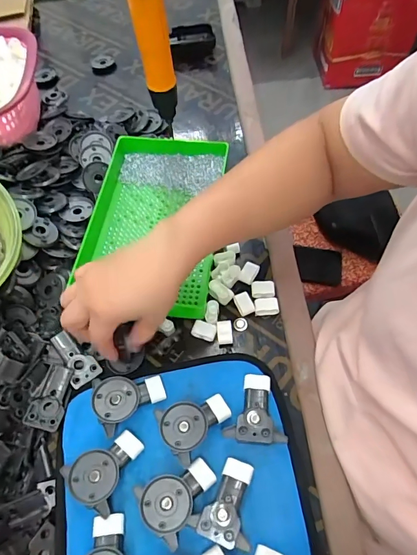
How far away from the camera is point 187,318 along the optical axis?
0.41 meters

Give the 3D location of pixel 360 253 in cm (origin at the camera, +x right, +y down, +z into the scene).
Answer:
(30.8, -4.5, 76.7)

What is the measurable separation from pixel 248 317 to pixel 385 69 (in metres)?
1.65

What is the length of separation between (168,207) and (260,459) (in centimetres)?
31.2

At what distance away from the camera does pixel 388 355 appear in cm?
26.8

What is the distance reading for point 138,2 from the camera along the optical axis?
0.37 meters

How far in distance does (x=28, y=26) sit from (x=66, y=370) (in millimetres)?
678

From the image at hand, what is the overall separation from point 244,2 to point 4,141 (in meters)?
1.90

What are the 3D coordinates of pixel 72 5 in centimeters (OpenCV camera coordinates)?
(-26.0, -52.2, 78.3)

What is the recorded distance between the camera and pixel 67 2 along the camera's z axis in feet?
2.58

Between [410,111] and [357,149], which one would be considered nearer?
[410,111]

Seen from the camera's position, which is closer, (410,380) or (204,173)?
(410,380)

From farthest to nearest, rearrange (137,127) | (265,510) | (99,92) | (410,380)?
(99,92), (137,127), (265,510), (410,380)

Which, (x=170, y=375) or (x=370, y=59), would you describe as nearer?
(x=170, y=375)

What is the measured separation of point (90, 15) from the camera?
765 mm

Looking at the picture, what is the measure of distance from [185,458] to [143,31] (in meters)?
0.41

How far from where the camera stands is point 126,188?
51.4 cm

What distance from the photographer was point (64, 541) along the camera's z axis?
12.20 inches

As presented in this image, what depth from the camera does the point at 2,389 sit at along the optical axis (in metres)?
0.37

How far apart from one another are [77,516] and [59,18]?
83.1 cm

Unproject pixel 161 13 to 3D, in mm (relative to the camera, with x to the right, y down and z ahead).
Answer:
(-44, -252, 386)

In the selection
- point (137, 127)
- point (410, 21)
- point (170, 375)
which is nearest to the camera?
point (170, 375)

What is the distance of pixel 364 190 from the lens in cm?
38.9
